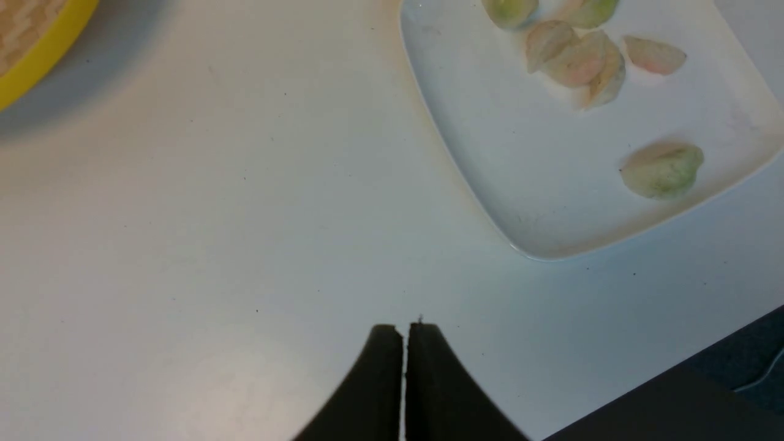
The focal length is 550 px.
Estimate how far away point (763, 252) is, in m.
0.40
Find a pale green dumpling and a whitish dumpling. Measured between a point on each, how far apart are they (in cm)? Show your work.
Pale green dumpling: pixel (659, 178), depth ≈ 39.2 cm
Whitish dumpling: pixel (657, 57), depth ≈ 42.1 cm
Difference across the image ≈ 9.5 cm
Depth difference = 42.1 - 39.2 = 2.9 cm
Total distance = sqrt(difference across the image^2 + depth difference^2) = sqrt(9.5^2 + 2.9^2) = 9.9 cm
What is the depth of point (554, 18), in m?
0.43
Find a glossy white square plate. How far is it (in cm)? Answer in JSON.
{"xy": [540, 152], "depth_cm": 40.8}
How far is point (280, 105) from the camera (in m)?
0.41
